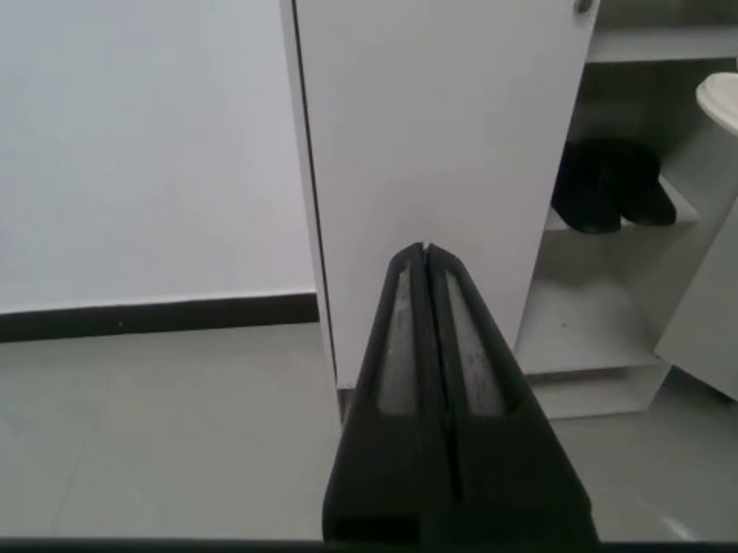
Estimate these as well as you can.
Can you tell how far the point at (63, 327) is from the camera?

102.5 cm

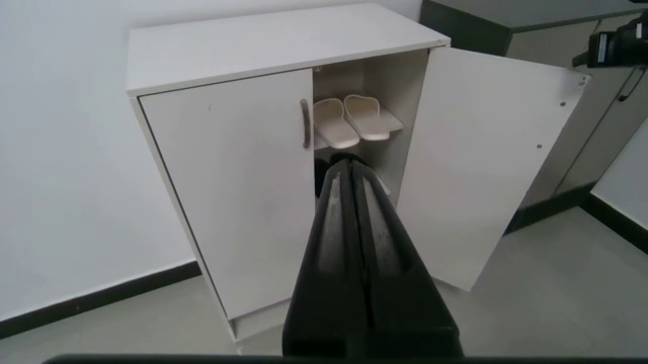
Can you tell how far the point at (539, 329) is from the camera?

110.6 cm

